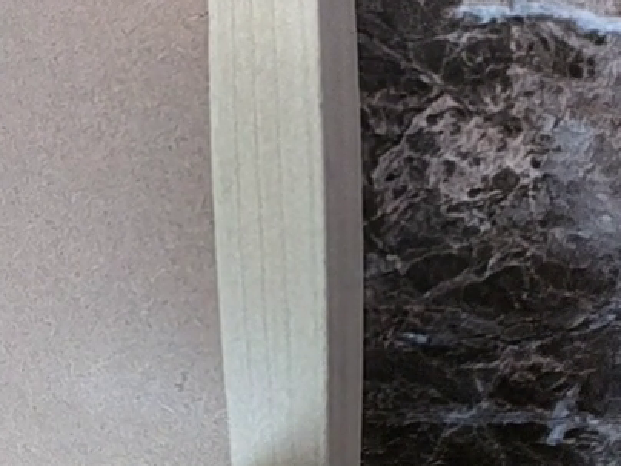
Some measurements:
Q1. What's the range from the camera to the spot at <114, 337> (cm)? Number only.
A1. 10.9

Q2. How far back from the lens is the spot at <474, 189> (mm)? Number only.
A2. 92

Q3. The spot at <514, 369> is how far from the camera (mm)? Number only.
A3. 94

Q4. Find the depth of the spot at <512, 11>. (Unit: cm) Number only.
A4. 8.6

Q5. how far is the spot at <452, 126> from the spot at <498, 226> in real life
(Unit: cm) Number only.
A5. 2.0

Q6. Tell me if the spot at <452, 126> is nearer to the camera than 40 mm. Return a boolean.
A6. False

